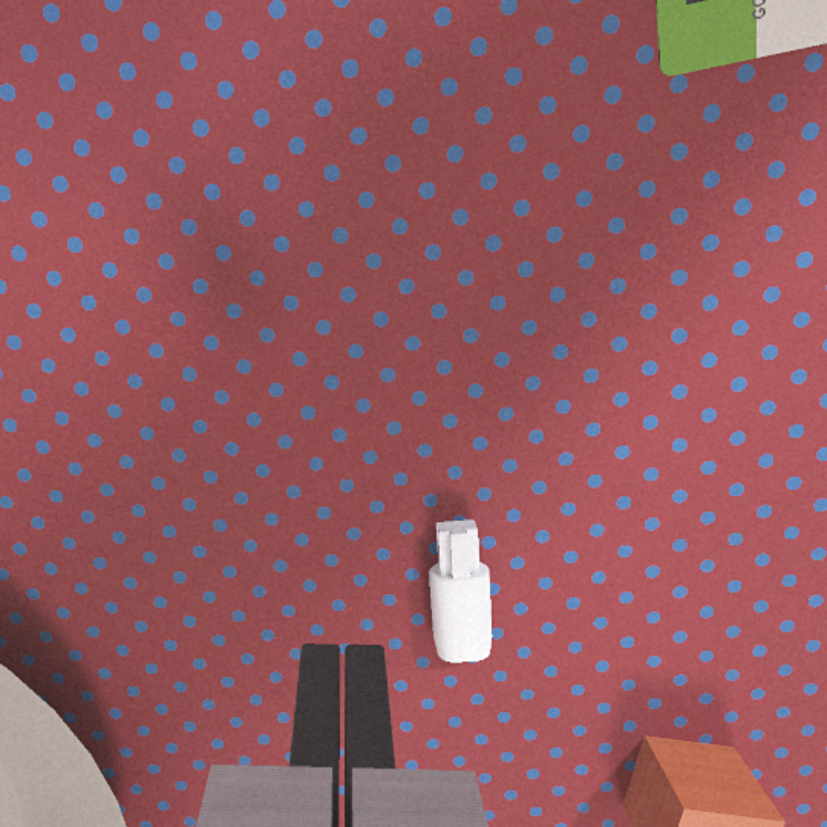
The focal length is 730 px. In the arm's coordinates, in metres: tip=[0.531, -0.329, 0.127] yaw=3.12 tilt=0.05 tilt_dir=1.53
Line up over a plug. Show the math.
Plug: at (460, 594)
Where the gripper would land: (343, 516)
Error right in the picture: about 0.034 m
Error up in the picture: about -0.020 m
Picture right, in the arm's axes = (cos(yaw), sin(yaw)) = (cos(3.12), sin(3.12)) = (-1.000, 0.022)
Picture up, in the arm's axes = (-sin(yaw), cos(yaw)) = (-0.022, -1.000)
Move = error right * picture right + error up * picture up = 0.034 * (-1.000, 0.022) + (-0.020) * (-0.022, -1.000) = (-0.034, 0.021) m
Target = tip + move = (0.531, -0.329) + (-0.034, 0.021) = (0.497, -0.308) m
Distance to move = sqrt((-0.034)^2 + 0.021^2) = 0.040 m
Lined up already (within 0.02 m)? 0.040 >= 0.02, so no
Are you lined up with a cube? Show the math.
Cube: at (696, 787)
Where the gripper would land: (343, 516)
Error right in the picture: about 0.109 m
Error up in the picture: about -0.081 m
Picture right, in the arm's axes = (cos(yaw), sin(yaw)) = (cos(3.12), sin(3.12)) = (-1.000, 0.022)
Picture up, in the arm's axes = (-sin(yaw), cos(yaw)) = (-0.022, -1.000)
Move = error right * picture right + error up * picture up = 0.109 * (-1.000, 0.022) + (-0.081) * (-0.022, -1.000) = (-0.107, 0.083) m
Target = tip + move = (0.531, -0.329) + (-0.107, 0.083) = (0.424, -0.246) m
Distance to move = sqrt((-0.107)^2 + 0.083^2) = 0.135 m
Lined up (within 0.02 m)? 0.135 >= 0.02, so no
